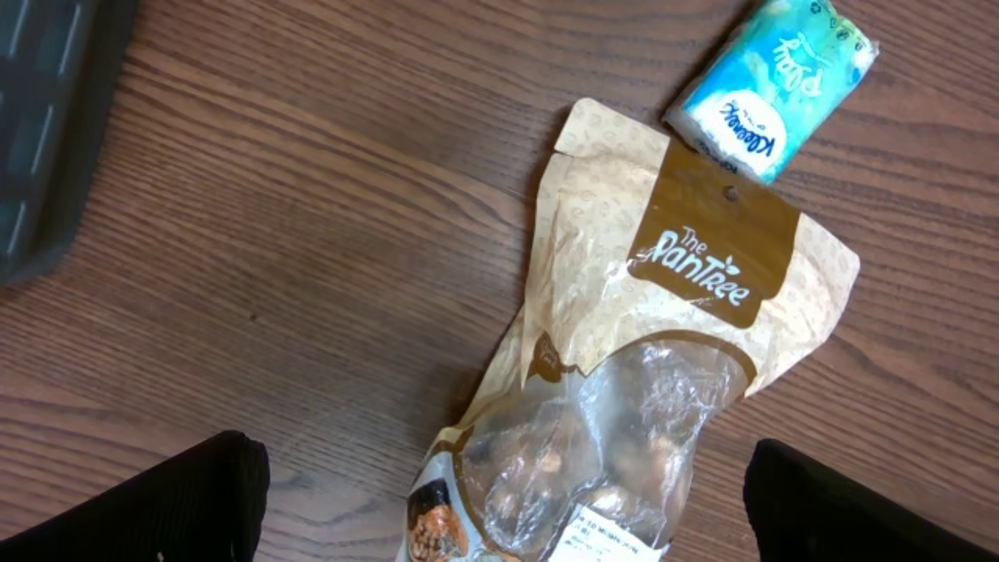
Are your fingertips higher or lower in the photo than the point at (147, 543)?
higher

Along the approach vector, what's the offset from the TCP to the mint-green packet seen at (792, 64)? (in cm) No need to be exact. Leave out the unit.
16

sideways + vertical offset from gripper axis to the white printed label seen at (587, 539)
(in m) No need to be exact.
right: 0.04, down: 0.12

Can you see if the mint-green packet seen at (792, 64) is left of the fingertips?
nope

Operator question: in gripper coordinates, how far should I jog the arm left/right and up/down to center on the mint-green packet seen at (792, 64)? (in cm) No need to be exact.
right: 12, up: 6

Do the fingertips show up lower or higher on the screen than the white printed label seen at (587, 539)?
higher

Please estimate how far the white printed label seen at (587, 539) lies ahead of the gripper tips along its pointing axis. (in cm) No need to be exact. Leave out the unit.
7

